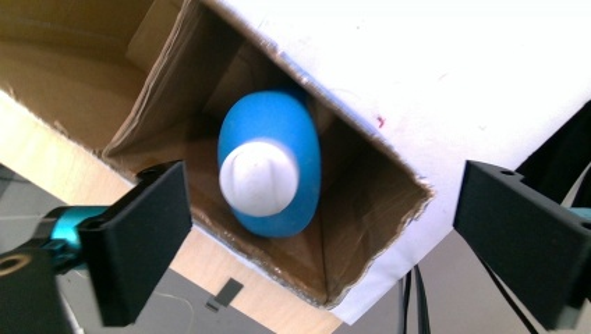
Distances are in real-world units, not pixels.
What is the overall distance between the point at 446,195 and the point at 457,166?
0.111ft

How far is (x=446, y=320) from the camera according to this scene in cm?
112.1

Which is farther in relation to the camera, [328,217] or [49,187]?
[49,187]

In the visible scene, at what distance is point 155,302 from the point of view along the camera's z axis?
124.7 cm

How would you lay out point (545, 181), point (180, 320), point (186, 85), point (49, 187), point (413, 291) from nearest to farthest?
1. point (186, 85)
2. point (413, 291)
3. point (49, 187)
4. point (545, 181)
5. point (180, 320)

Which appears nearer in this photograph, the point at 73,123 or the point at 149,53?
the point at 73,123

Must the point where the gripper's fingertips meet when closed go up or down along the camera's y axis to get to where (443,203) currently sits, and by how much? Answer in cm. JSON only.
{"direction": "down", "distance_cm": 3.3}

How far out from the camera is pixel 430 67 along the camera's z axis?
290 mm

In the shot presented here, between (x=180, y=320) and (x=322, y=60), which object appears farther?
(x=180, y=320)

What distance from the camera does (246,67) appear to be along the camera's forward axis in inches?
11.61

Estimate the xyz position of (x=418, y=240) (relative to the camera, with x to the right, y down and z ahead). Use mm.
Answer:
(141, 84, 345)

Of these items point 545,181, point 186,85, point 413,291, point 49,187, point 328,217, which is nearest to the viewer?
point 186,85

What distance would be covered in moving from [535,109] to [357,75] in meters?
0.180

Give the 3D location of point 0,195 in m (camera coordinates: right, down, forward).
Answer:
(-1.089, 0.105, 1.110)

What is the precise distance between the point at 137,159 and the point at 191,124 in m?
0.098

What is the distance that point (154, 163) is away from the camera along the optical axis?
0.578ft

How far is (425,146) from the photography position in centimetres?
31.3

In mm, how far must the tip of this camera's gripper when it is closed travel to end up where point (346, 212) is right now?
131

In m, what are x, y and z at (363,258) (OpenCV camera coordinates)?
(0.038, 0.052, 0.172)

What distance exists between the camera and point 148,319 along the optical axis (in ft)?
4.192

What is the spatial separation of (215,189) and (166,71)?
0.266ft

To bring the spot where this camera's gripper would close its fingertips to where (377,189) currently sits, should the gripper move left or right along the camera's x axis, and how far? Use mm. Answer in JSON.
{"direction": "right", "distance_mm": 48}

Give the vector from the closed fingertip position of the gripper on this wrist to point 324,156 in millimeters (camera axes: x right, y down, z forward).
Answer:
(20, -18, 204)

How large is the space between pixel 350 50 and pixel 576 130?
0.336 metres

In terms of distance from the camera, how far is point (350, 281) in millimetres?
168

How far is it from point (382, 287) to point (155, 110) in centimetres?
32.3

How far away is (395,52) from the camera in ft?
0.942
